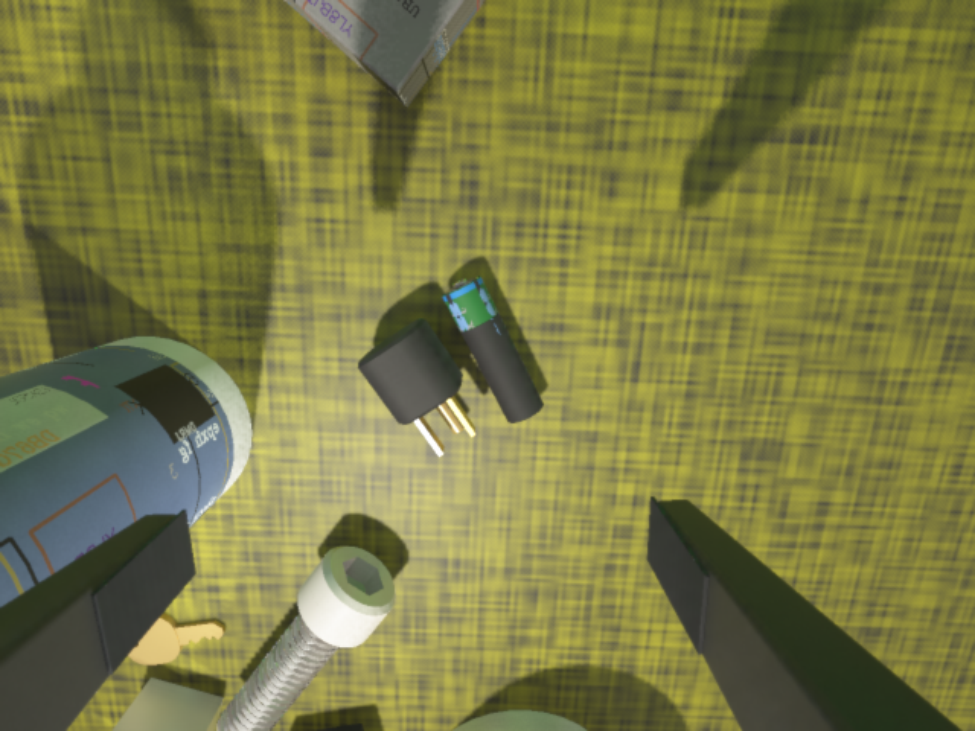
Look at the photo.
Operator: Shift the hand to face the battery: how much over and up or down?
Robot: Right: 15 mm and up: 15 mm.
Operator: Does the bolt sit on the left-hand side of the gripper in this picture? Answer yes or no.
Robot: Yes.
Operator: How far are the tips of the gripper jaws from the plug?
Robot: 79 mm.
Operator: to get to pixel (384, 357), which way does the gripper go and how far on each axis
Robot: Left: 18 mm, up: 15 mm and forward: 78 mm.
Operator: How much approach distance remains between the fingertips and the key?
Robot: 105 mm.
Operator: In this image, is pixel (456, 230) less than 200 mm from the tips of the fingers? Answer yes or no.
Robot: Yes.
